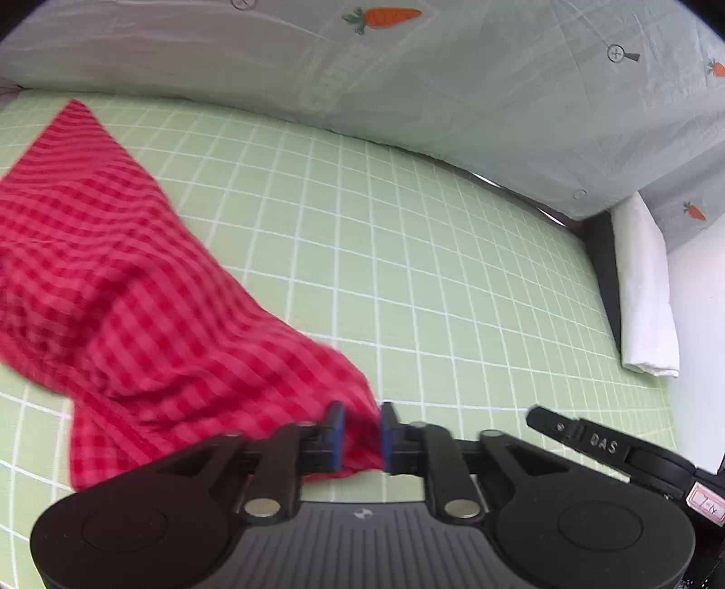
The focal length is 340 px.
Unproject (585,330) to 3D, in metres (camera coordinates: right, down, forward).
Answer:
(0.349, 0.002, 0.444)

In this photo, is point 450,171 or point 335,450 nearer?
point 335,450

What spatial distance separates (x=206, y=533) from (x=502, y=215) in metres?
0.554

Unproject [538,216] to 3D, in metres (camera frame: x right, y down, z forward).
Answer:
(0.348, -0.221, 0.570)

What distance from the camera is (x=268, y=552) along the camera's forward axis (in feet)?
0.155

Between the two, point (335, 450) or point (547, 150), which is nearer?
point (335, 450)

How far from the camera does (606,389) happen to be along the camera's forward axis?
40.4 centimetres

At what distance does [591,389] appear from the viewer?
14.98 inches

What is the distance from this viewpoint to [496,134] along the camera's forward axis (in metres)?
0.404

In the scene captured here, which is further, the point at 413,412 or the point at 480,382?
the point at 480,382

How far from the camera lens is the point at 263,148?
0.328 metres

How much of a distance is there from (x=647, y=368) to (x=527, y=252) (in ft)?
1.134

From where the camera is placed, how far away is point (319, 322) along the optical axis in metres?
0.254

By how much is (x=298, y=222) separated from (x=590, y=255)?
66.2 cm

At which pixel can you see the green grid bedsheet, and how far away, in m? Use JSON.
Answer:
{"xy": [408, 272], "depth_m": 0.322}

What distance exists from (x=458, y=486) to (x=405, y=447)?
3.4 cm

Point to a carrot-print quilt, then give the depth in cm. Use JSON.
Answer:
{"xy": [453, 90], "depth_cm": 33.6}

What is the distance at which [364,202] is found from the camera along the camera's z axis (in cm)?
34.9

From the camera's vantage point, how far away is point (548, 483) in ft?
0.205

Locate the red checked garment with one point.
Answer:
[149,290]
